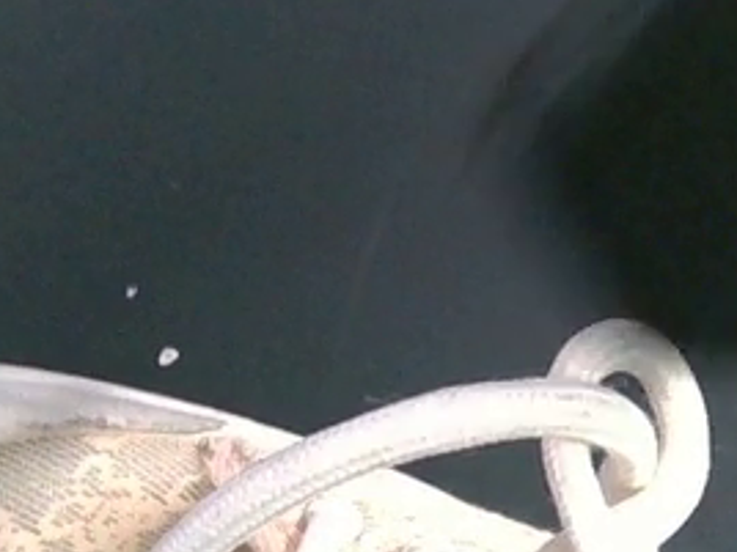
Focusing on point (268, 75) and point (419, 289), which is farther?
point (268, 75)

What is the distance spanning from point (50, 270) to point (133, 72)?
0.207 feet

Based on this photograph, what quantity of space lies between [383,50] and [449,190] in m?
0.05

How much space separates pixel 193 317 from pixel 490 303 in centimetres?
7.1

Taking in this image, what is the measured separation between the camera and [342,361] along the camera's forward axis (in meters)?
0.24

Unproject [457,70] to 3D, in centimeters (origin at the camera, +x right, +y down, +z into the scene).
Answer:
(2.6, -5.9, 31.1)

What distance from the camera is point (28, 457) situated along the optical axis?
0.16 m

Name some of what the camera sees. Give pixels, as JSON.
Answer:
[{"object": "lace", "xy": [617, 427]}]

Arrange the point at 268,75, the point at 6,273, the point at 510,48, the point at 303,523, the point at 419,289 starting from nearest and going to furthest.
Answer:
the point at 303,523 < the point at 6,273 < the point at 419,289 < the point at 268,75 < the point at 510,48

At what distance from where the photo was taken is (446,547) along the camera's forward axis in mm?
157

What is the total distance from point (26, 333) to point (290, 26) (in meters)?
0.12

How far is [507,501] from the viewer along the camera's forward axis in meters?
0.23

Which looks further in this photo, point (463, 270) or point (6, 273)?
point (463, 270)

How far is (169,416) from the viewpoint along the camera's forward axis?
0.578ft

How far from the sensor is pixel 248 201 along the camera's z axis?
0.863 ft

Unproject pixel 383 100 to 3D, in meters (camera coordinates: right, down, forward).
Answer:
(0.005, -0.047, 0.296)

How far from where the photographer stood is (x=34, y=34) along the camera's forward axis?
277mm

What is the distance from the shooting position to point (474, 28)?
324 mm
